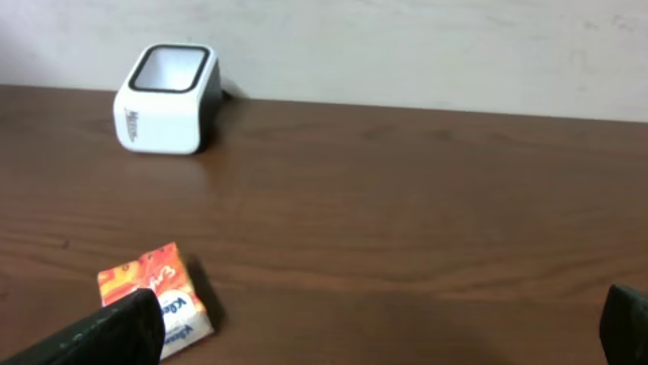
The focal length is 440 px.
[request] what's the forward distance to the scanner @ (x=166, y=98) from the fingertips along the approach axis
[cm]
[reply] 35.9 cm
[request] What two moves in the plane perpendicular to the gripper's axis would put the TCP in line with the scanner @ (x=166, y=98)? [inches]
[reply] 8.5 in to the left; 1.9 in down
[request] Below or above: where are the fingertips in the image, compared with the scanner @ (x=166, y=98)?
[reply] below
